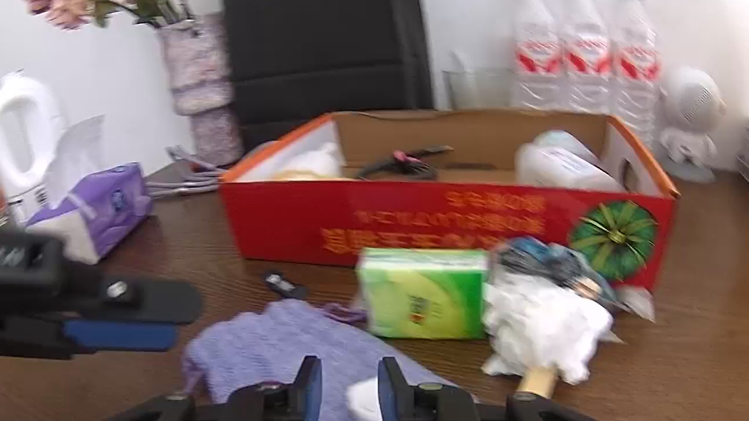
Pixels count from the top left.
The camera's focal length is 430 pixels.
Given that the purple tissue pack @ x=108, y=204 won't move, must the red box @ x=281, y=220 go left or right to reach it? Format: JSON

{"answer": "left"}

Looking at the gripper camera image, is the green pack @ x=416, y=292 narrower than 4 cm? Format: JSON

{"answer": false}

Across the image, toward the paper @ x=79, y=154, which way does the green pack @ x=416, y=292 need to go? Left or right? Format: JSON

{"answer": "left"}

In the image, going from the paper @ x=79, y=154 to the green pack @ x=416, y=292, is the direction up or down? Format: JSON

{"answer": "down"}

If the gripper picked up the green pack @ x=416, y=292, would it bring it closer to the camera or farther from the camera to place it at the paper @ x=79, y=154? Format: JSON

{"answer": "farther"}

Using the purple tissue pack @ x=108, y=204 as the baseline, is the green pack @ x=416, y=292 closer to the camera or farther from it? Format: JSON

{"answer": "closer"}

